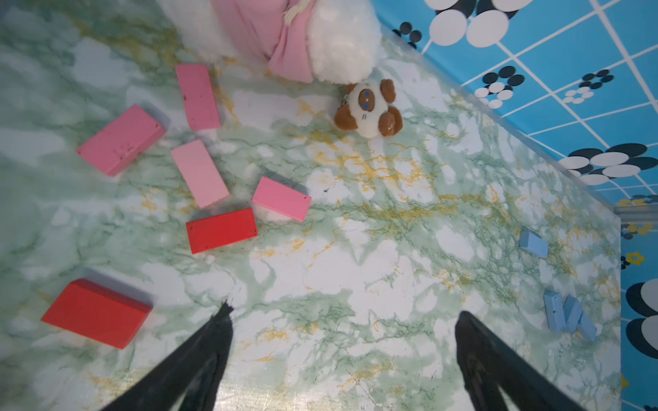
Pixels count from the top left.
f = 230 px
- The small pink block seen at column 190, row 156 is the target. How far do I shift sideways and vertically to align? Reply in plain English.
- The move is 149 millimeters to the left and 16 millimeters up.
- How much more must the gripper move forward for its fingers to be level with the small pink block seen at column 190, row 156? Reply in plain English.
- Approximately 158 millimeters.
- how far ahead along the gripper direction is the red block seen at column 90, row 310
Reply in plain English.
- 65 millimeters along the approach axis.
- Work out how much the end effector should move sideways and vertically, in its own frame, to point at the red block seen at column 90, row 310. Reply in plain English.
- To center the red block seen at column 90, row 310 on the tool axis, the gripper moves 204 millimeters to the left and 76 millimeters down.
